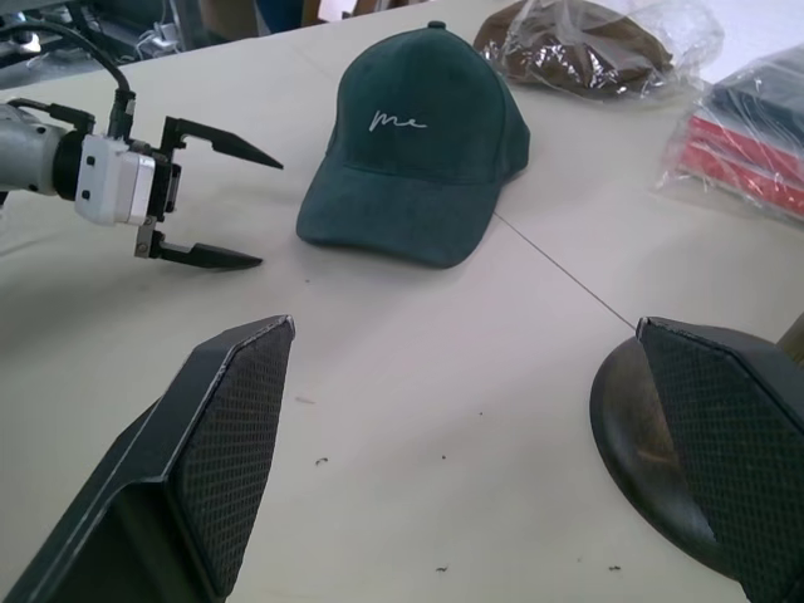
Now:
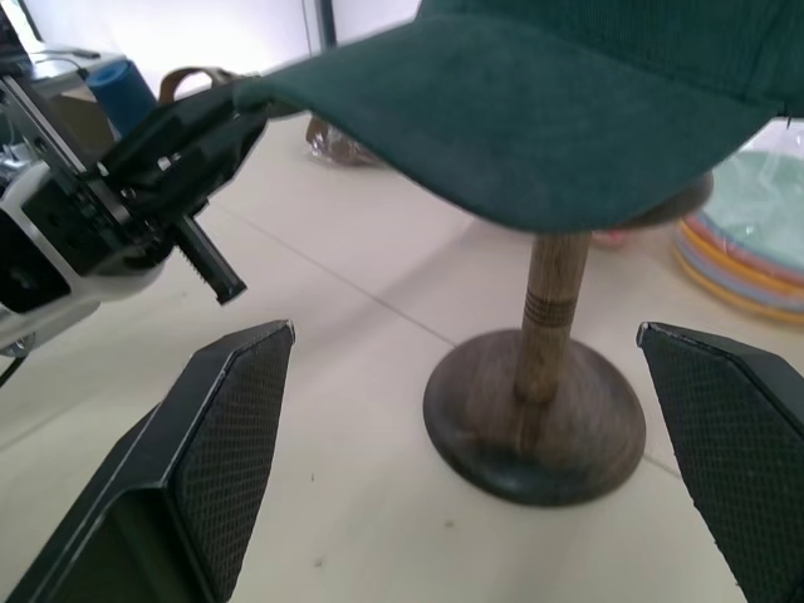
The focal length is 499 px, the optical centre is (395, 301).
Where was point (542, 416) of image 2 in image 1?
hidden
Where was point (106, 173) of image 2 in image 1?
moved
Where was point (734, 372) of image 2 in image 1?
on the gripper
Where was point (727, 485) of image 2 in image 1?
on the gripper
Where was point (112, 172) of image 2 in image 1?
moved
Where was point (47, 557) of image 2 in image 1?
on the gripper
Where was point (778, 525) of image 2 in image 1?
on the gripper
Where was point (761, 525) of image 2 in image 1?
on the gripper
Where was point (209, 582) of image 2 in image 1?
on the gripper
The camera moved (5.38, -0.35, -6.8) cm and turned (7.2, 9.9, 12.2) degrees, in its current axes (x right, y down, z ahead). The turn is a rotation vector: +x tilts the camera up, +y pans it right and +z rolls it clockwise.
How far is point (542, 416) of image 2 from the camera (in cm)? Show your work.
Match in image 1: hidden, so can't triangulate
Depth ≈ 34.1 cm
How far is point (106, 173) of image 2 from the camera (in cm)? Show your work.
Match in image 1: it moved, so can't triangulate
Depth ≈ 19.5 cm
